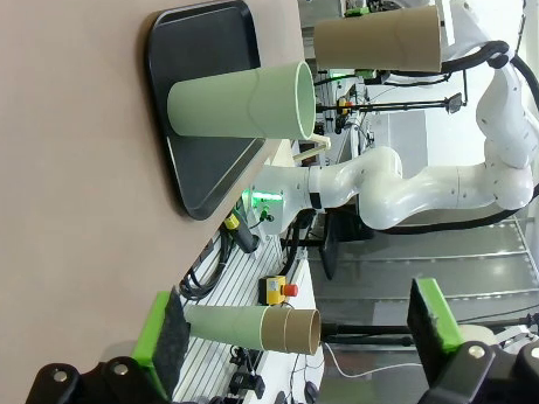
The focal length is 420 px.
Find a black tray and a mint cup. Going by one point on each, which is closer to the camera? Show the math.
Black tray: at (201, 41), depth ≈ 56.1 cm
Mint cup: at (268, 103), depth ≈ 41.7 cm
Compare the depths: 41.7 < 56.1
Closer: mint cup
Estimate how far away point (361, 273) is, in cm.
390.2
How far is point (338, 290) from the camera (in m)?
3.752
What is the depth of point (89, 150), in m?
0.344
